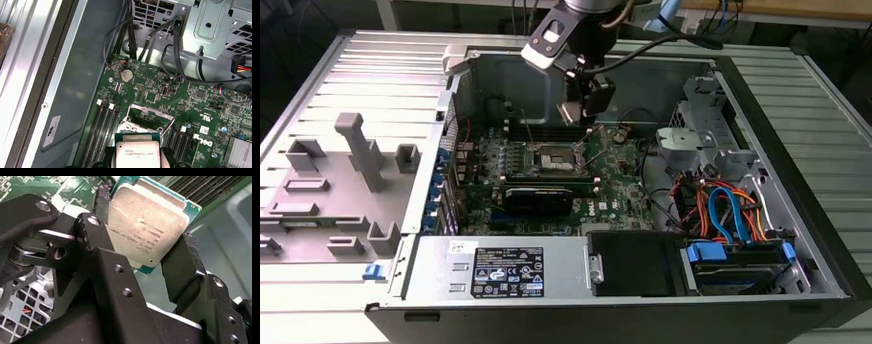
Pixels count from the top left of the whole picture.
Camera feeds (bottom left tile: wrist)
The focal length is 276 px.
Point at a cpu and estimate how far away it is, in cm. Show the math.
Position in the image: (146, 221)
Edges: (109, 204), (176, 242)
Size in pixels = √((176 - 109)² + (242 - 204)²) = 77 px
True size ≈ 4.2 cm
Depth = focal length × true size / size in pixels = 276 × 4.2 / 77 = 15.1 cm
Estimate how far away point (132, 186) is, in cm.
13.8
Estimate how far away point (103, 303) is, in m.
0.076
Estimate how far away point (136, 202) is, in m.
0.138
